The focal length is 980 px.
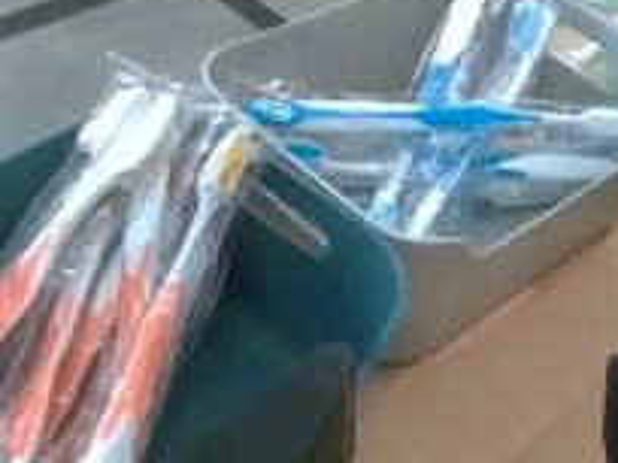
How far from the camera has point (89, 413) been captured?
31.6 cm

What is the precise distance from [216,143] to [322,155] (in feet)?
0.233

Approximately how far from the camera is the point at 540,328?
0.428 metres

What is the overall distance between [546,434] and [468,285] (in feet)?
0.225

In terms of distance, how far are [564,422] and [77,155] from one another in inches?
8.51

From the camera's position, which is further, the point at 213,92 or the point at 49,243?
the point at 213,92

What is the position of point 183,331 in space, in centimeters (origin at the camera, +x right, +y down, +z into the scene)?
(-4.2, 3.5, 34.3)

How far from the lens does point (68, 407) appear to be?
320 millimetres

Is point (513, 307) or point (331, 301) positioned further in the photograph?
point (513, 307)

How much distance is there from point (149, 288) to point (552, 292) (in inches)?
7.74

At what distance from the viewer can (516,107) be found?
44.1 centimetres

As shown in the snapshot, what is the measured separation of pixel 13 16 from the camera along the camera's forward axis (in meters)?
2.108

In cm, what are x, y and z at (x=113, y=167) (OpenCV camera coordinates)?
(-6.7, -2.2, 34.7)

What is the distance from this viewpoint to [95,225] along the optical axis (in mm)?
344

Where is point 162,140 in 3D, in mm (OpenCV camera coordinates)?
(-51, -32, 354)

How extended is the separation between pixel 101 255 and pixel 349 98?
150 millimetres

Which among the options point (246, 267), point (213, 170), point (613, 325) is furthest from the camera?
point (613, 325)

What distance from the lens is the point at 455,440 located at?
0.381 metres

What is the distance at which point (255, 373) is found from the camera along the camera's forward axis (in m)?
0.387

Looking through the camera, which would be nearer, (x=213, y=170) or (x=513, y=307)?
(x=213, y=170)

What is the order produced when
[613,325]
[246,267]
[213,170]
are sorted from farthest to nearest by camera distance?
[613,325] > [246,267] > [213,170]

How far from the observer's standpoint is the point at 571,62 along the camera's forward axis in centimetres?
48.3

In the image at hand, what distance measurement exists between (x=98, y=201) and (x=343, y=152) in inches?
4.78
